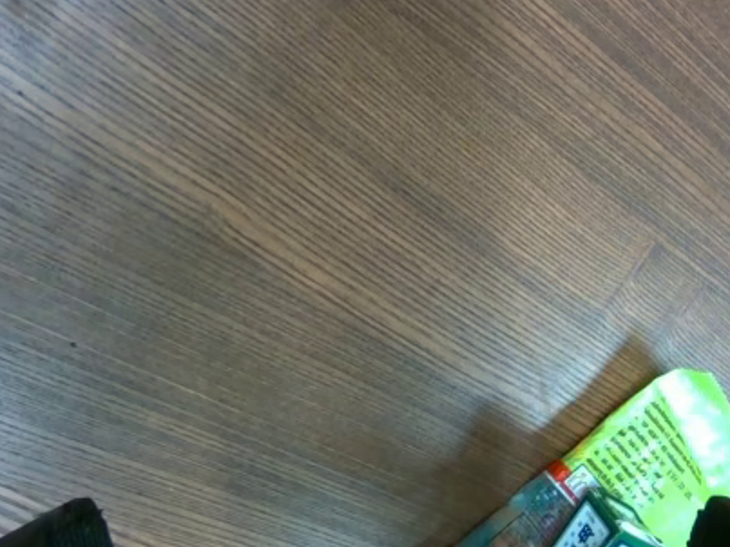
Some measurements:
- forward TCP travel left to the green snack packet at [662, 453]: 152mm
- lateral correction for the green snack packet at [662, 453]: right
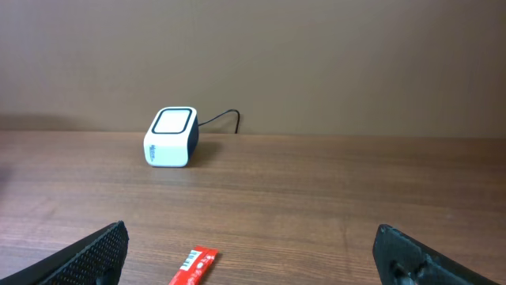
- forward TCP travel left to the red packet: 141mm
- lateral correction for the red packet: left
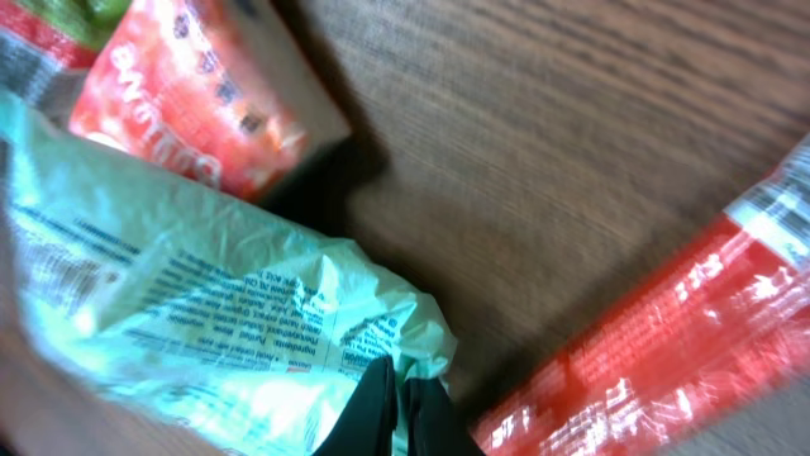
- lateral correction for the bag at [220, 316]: left
